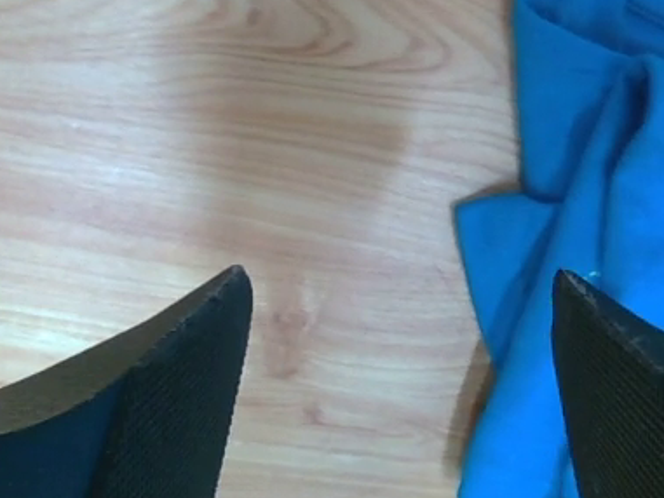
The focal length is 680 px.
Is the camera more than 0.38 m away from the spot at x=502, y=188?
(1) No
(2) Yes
(1) No

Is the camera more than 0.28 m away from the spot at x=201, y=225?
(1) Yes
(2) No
(2) No

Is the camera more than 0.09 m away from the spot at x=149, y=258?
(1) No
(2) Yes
(2) Yes

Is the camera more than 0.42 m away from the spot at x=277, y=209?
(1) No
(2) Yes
(1) No

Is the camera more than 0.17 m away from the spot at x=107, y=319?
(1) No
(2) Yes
(2) Yes

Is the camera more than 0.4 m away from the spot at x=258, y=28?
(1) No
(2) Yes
(1) No

